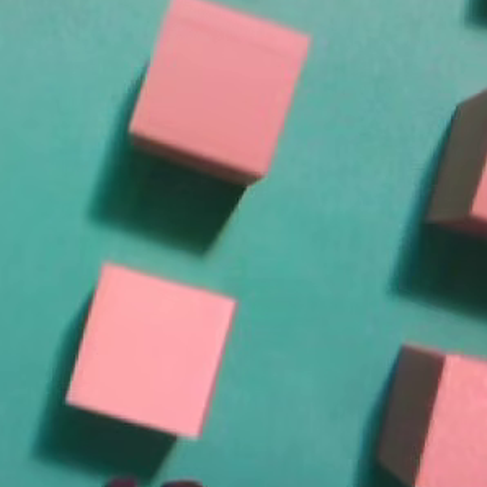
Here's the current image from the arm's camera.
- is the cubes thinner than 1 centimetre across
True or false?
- false
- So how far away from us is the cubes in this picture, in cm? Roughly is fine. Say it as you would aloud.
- seventeen centimetres
